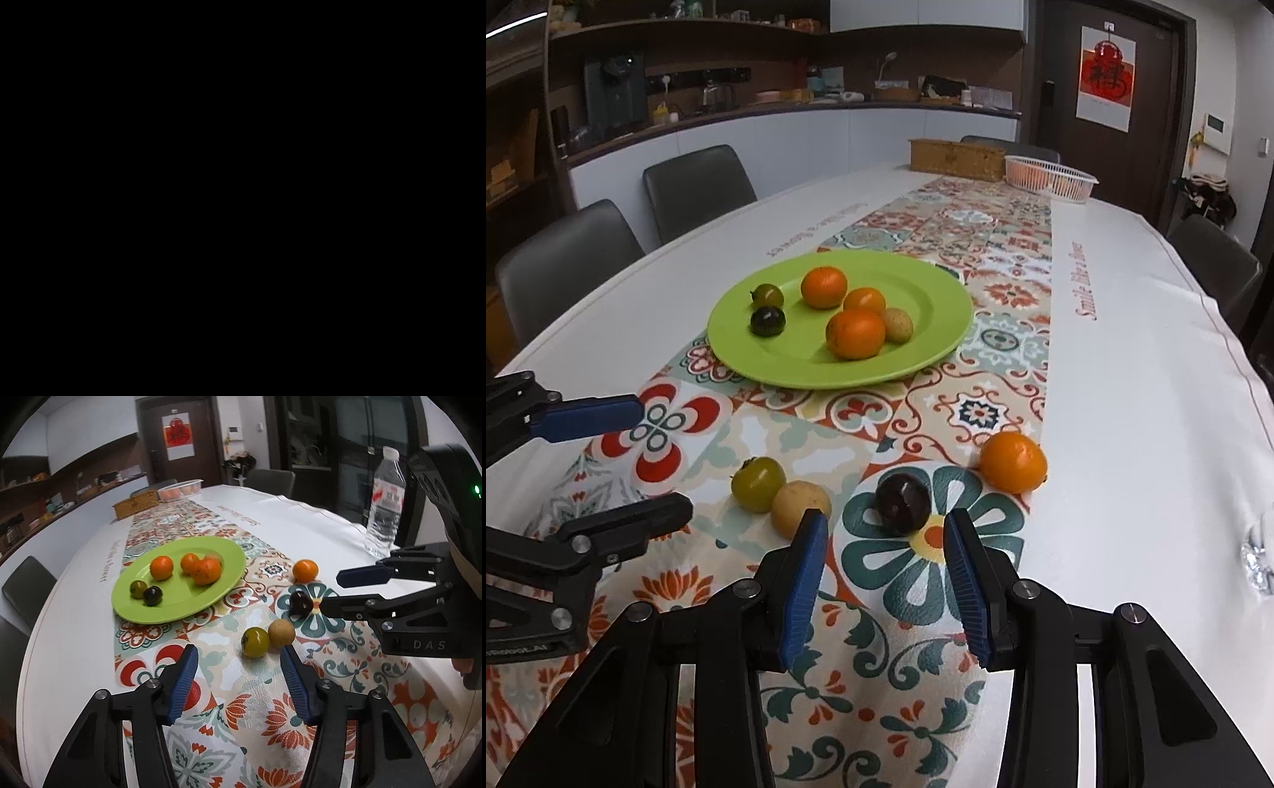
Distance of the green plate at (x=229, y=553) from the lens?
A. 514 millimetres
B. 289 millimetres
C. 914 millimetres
B. 289 millimetres
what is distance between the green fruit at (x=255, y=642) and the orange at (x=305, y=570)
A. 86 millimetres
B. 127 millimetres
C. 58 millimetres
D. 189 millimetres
B. 127 millimetres
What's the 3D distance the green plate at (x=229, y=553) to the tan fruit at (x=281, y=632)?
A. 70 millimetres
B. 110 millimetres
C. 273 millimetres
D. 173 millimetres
D. 173 millimetres
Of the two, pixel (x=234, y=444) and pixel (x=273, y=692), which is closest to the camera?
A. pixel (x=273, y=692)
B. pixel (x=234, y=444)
A. pixel (x=273, y=692)
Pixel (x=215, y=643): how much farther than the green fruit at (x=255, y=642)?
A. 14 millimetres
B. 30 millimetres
B. 30 millimetres
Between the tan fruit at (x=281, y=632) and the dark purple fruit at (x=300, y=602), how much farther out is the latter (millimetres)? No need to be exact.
30 millimetres
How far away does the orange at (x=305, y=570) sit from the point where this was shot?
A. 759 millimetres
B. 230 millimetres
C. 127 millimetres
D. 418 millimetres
B. 230 millimetres
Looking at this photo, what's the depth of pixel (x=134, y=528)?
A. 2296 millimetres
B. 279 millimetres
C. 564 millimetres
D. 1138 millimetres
C. 564 millimetres
